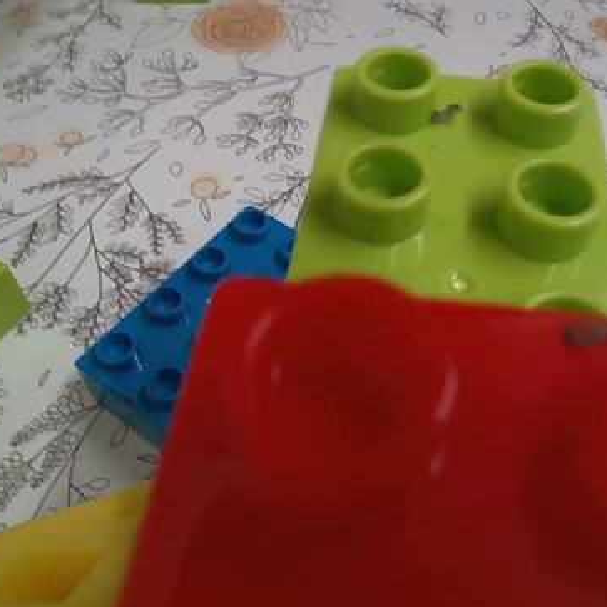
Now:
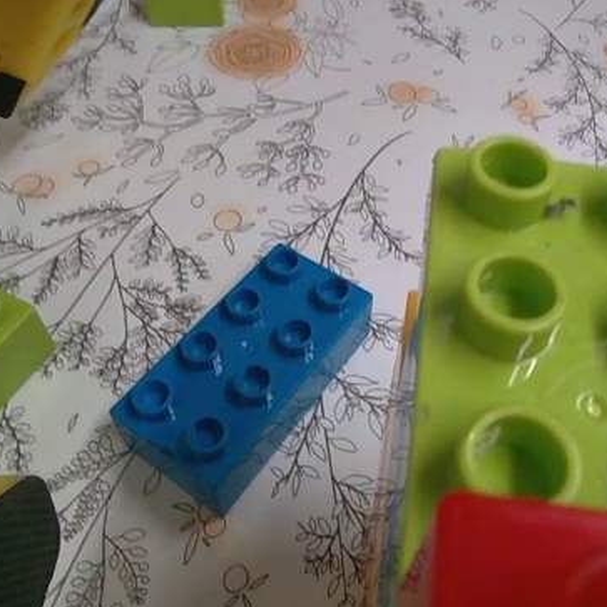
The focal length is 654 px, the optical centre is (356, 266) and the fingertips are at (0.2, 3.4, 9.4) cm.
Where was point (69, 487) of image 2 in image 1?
[38, 438]
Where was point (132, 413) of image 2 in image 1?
[97, 364]
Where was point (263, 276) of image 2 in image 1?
[231, 237]
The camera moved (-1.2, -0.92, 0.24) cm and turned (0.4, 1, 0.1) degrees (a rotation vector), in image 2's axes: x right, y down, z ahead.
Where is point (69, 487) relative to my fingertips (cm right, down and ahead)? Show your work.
Same point in image 1: (38, 438)
Lens distortion: small
With the camera's turn undone = (38, 438) rotated by (-0.4, -1, -0.1) degrees = (23, 445)
Parallax in x = 23 - 69 = -46 px
Pixels from centre = 23 - 356 = -333 px
Depth = (focal length × move right - pixels from centre × move ahead) / parallax = (654 × (-1.2) - (-333) × 0.24) / (-46) = (-784.8 - (-79.92)) / (-46) = -704.88 / (-46) = 15.3 cm
Right of the camera = (x - centre x) × depth / focal length = (69 - 356) × 15.3 / 654 = -6.7 cm
Down from the camera = (y - centre y) × depth / focal length = (487 - 266) × 15.3 / 654 = 5.2 cm
Offset = (right, down, depth) - fingertips = (-6.7, 5.2, 15.3) - (0.2, 3.4, 9.4) = (-6.9, 1.8, 5.9) cm
Between the fingers? no
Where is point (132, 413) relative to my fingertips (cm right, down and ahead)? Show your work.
Same point in image 1: (97, 364)
Lens distortion: small
With the camera's turn undone = (97, 364) rotated by (-0.4, -1, -0.1) degrees = (84, 370)
Parallax in x = 84 - 132 = -48 px
Pixels from centre = 84 - 356 = -272 px
Depth = (focal length × move right - pixels from centre × move ahead) / parallax = (654 × (-1.2) - (-272) × 0.24) / (-48) = (-784.8 - (-65.28)) / (-48) = -719.52 / (-48) = 15.0 cm
Right of the camera = (x - centre x) × depth / focal length = (132 - 356) × 15.0 / 654 = -5.1 cm
Down from the camera = (y - centre y) × depth / focal length = (413 - 266) × 15.0 / 654 = 3.4 cm
Offset = (right, down, depth) - fingertips = (-5.1, 3.4, 15.0) - (0.2, 3.4, 9.4) = (-5.3, 0.0, 5.6) cm
Between the fingers? no
